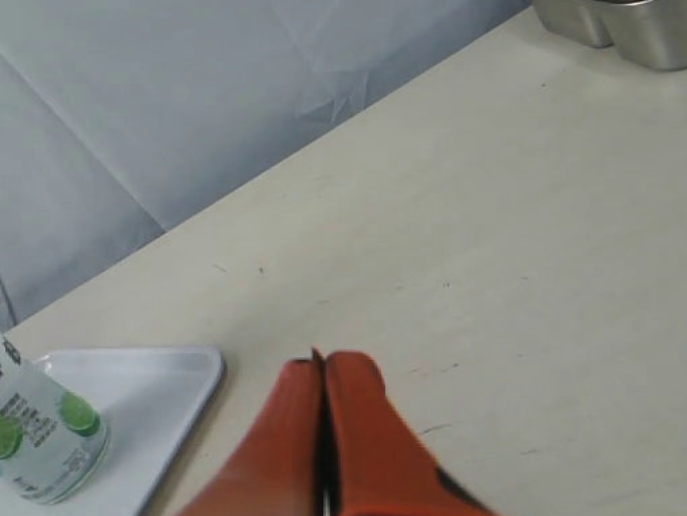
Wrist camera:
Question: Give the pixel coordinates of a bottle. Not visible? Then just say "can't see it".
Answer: <12, 430>

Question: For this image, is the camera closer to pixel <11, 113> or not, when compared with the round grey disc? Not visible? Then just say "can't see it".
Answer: can't see it

